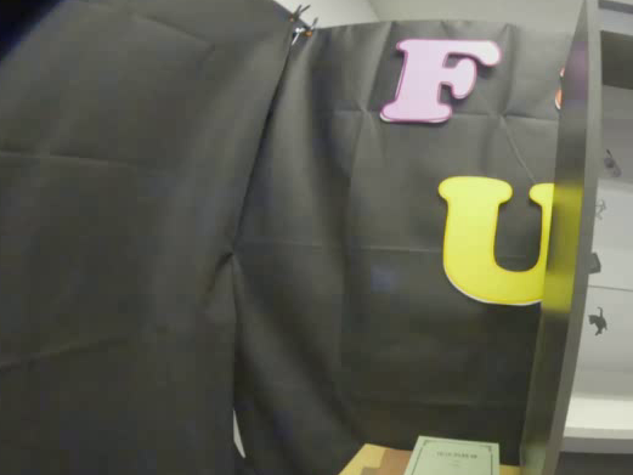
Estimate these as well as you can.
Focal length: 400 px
- How far back from the lens is point (298, 73)?
- In camera coordinates, point (298, 73) has a depth of 112.4cm.
- Distance to point (331, 312) exceeds distance to point (628, 180) by how much?
- Along the optical axis, point (331, 312) is offset behind point (628, 180) by 41.2cm.
- Camera-to-point (393, 339) range?
- The depth of point (393, 339) is 88.3cm.
